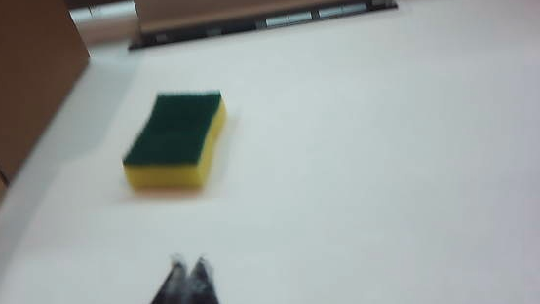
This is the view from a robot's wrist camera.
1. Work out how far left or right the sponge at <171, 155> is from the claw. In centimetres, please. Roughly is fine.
5 cm left
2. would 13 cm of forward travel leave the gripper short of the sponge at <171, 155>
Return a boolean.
True
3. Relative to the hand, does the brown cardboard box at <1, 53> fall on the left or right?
Left
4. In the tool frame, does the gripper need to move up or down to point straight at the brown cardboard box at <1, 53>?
Down
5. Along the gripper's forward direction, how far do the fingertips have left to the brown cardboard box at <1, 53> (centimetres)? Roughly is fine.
33 cm
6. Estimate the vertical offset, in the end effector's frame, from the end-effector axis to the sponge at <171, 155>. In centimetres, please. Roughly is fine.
16 cm down
